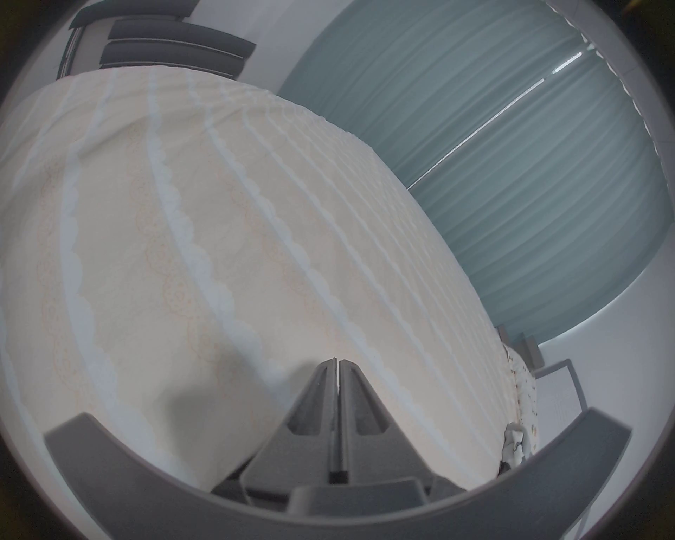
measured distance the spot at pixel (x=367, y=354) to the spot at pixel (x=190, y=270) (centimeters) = 15
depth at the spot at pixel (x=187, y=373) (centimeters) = 7
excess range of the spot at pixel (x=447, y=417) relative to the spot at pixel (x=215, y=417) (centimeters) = 12
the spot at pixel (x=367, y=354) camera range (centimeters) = 15
